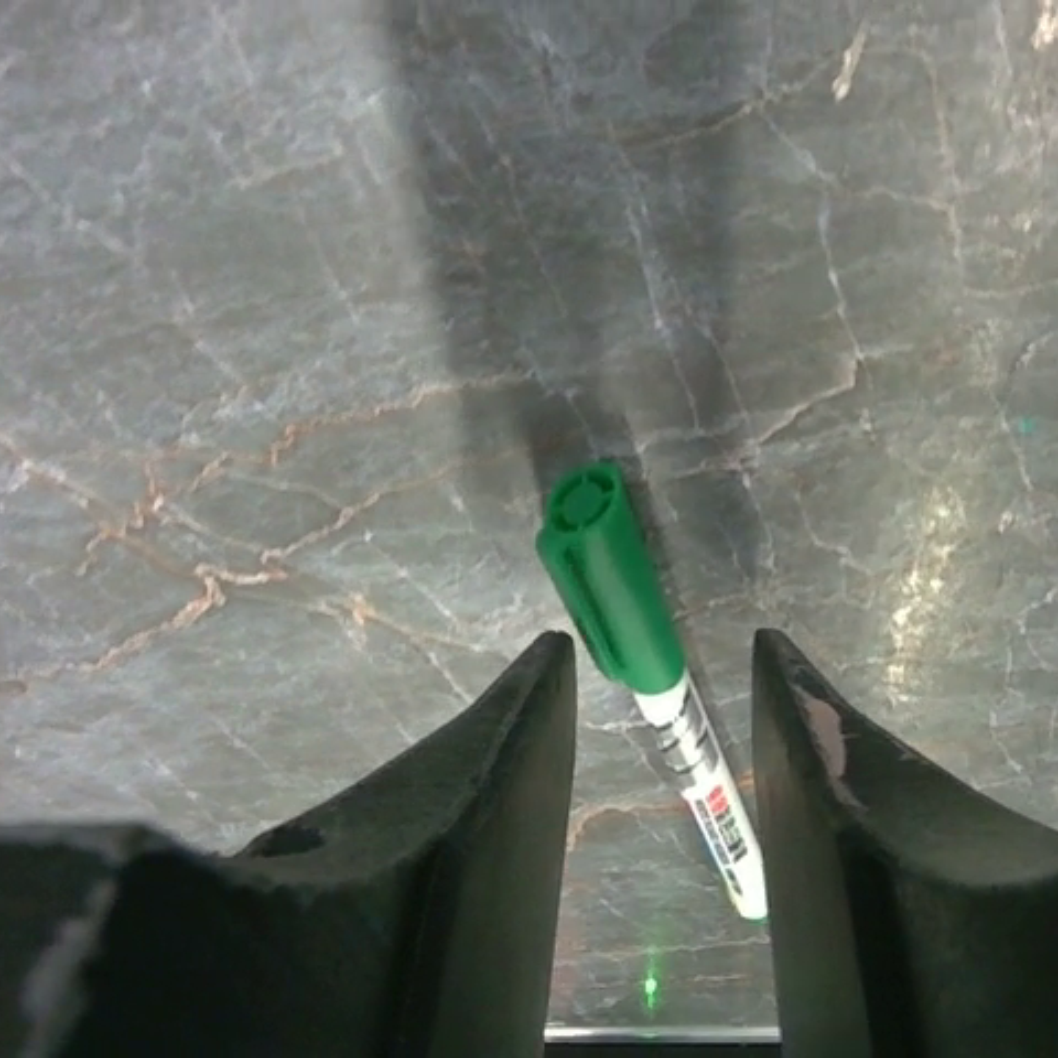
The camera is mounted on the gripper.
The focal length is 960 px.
I need the width of the green cap.
1.4 centimeters
